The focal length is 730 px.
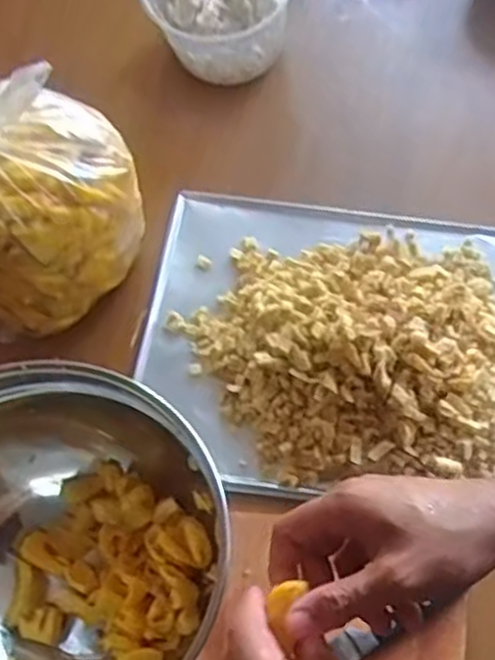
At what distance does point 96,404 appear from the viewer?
0.668 metres

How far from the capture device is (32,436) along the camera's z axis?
27.23 inches

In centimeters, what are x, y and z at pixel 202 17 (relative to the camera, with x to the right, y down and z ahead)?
(-4.0, -34.2, 96.4)

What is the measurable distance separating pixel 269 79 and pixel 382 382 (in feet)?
1.444

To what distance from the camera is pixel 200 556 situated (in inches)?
25.33

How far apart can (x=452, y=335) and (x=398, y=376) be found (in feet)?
0.251

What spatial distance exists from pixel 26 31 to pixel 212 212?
43.9cm

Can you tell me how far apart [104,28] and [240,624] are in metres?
0.929

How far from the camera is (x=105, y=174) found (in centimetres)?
76.1

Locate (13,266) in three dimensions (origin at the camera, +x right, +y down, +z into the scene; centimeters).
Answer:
(-21.4, -4.9, 76.4)

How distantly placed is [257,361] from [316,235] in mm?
199

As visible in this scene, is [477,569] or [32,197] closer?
[477,569]

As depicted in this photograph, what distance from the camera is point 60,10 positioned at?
1.143 m

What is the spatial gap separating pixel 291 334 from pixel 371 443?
0.429 ft

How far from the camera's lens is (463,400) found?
69.4 cm

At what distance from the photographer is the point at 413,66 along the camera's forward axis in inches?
37.91

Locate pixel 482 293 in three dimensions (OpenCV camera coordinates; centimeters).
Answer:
(25.2, -3.7, 77.7)

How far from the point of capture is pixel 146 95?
105.1 centimetres

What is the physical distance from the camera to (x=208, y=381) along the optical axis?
0.781 meters
